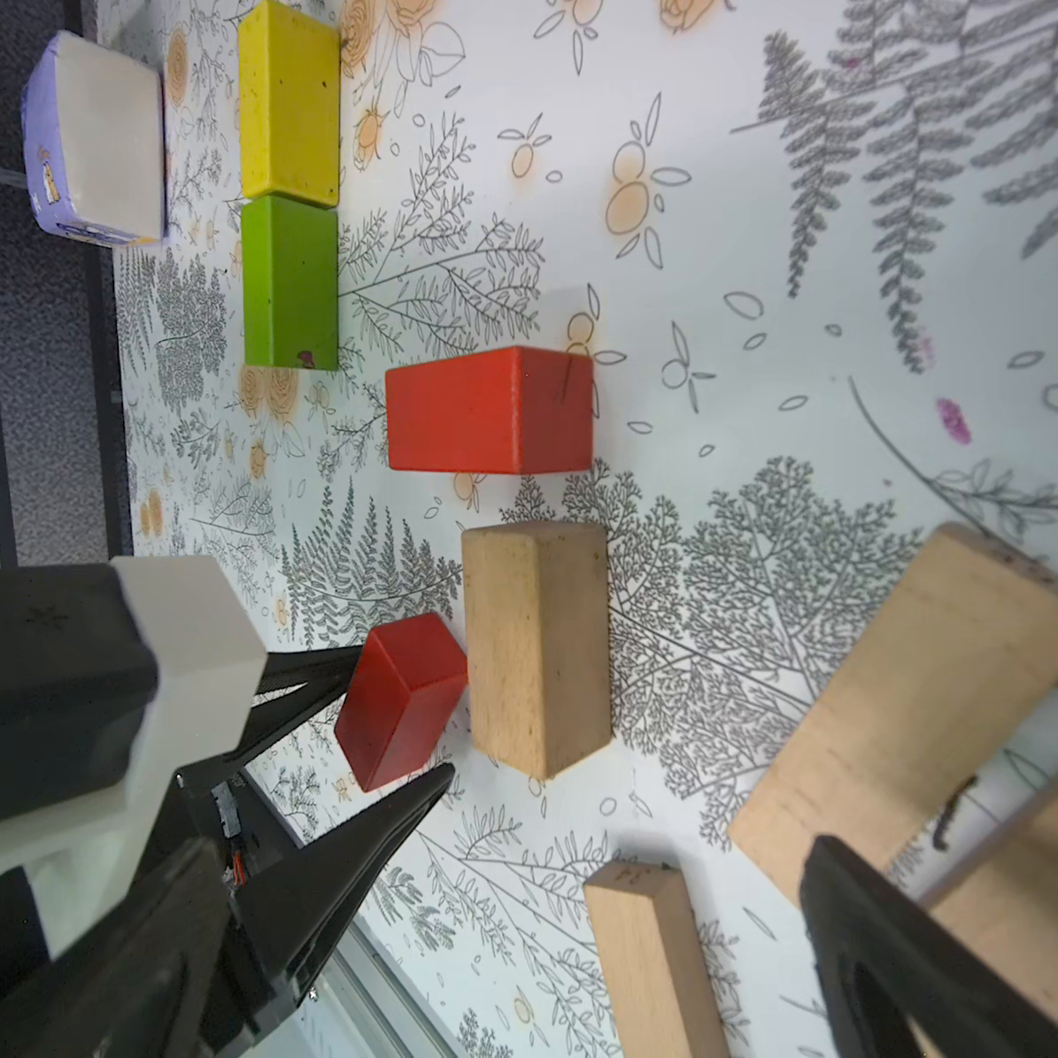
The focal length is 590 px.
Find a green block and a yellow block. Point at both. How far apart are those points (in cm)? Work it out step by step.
Green block: pixel (286, 229), depth ≈ 23.7 cm
Yellow block: pixel (286, 49), depth ≈ 22.3 cm
Offset in the image plane ≈ 5.7 cm
Depth offset = 23.7 - 22.3 = 1.4 cm
Total distance = √(offset in the image plane² + depth offset²) = √(5.7² + 1.4²) = 5.9 cm
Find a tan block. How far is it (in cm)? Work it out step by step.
Position in the image: (534, 565)
Edges: (533, 523), (546, 778)
Apparent span = √((546 - 533)² + (778 - 523)²) = 255 px
Physical span ≈ 6.1 cm
Depth = focal length · physical span / apparent span = 590 · 6.1 / 255 = 14.1 cm
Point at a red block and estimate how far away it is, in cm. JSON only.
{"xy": [492, 410], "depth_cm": 15.1}
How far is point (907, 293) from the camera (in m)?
0.11
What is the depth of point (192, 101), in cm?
35.4
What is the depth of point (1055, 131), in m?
0.09
